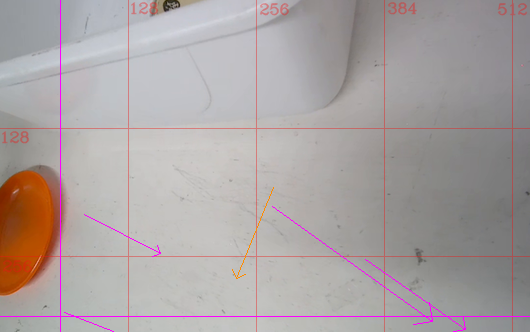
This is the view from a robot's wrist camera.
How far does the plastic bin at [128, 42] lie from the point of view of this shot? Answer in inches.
7 in
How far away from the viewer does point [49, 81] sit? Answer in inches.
10 in
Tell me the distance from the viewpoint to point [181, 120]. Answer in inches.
13 in
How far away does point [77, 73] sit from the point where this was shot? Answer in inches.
9 in
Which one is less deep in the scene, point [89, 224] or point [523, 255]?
Point [523, 255]
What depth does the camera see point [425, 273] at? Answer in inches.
9 in
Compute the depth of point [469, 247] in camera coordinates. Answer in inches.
9 in
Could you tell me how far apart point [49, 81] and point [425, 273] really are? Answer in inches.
12 in
